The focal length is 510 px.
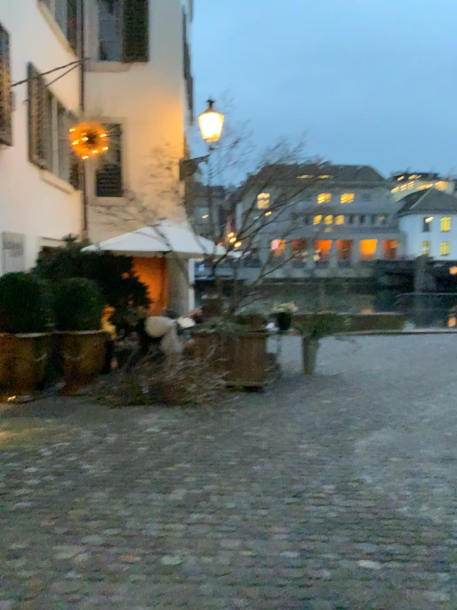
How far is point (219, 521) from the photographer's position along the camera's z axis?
2795 millimetres

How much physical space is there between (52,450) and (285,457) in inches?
70.4

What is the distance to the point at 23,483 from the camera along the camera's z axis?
3191mm

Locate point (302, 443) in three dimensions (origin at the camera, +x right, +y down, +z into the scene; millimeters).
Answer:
(633, 1225, 4277)

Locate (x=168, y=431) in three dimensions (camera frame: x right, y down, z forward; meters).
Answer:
(-0.52, 1.18, 4.51)

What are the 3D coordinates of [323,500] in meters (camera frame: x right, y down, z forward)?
(0.60, 1.25, 3.13)

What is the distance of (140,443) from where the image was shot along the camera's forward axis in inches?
163

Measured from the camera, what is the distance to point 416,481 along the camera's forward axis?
3480 mm

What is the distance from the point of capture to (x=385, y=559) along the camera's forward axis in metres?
2.46

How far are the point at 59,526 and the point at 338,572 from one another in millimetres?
1426

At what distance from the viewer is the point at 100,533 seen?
8.52 ft

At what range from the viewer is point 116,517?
2799 millimetres

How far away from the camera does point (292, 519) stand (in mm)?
2857

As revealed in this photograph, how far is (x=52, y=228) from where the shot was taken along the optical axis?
9.26 feet
